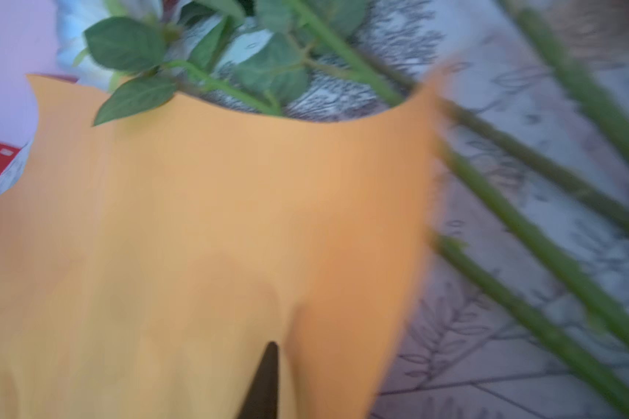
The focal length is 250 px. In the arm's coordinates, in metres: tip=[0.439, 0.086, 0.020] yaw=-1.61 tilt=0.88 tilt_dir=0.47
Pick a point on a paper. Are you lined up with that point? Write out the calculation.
Paper: pixel (188, 210)
Where the gripper would land, going straight down: (295, 353)
Error right in the picture ≈ -0.063 m
Error up in the picture ≈ 0.064 m
Picture right, in the arm's axes = (cos(yaw), sin(yaw)) = (cos(-1.61), sin(-1.61)) = (-0.039, -0.999)
Picture up, in the arm's axes = (-sin(yaw), cos(yaw)) = (0.999, -0.039)
Move = error right × picture right + error up × picture up = -0.063 × (-0.039, -0.999) + 0.064 × (0.999, -0.039) = (0.066, 0.060) m
Goal = tip + move = (0.439, 0.086) + (0.066, 0.060) = (0.505, 0.146) m
Length of the move = √(0.066² + 0.060²) = 0.089 m
Lined up (within 0.02 m)? 0.089 ≥ 0.02, so no
